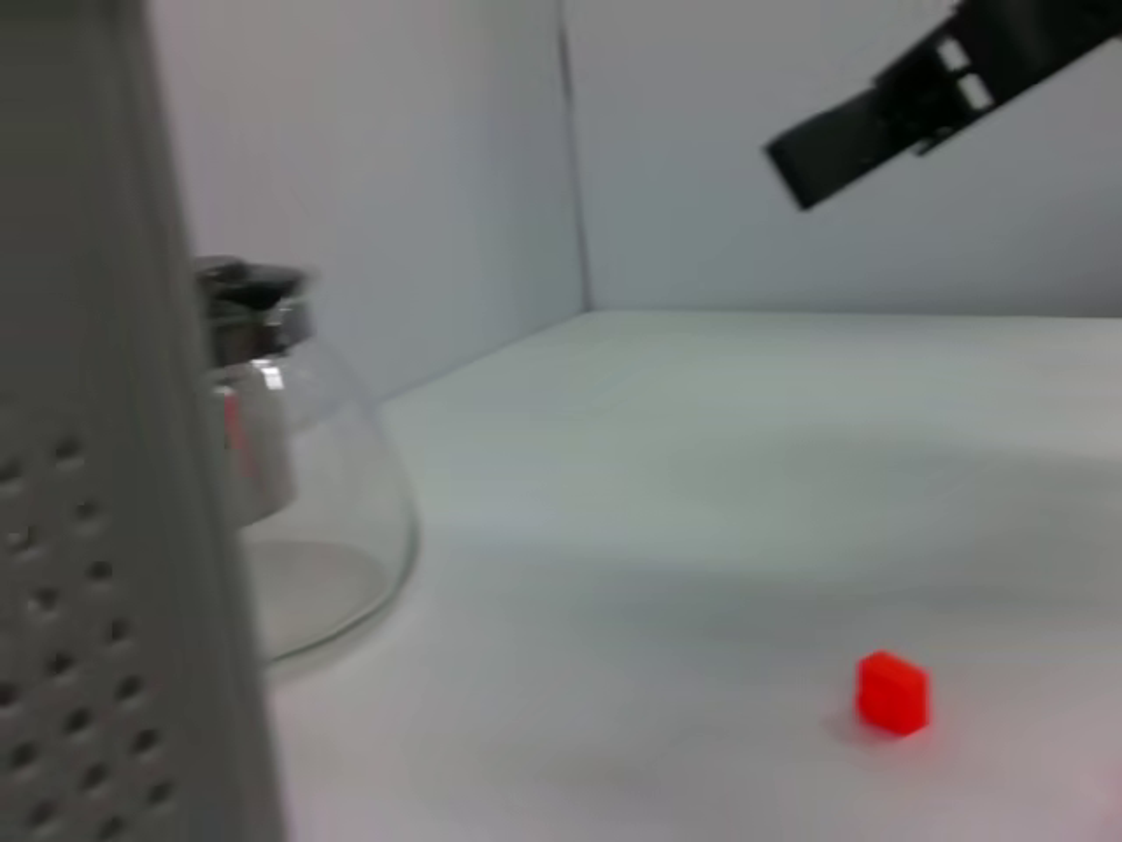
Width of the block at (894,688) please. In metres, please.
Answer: 0.018 metres
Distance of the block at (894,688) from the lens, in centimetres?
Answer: 27.3 centimetres
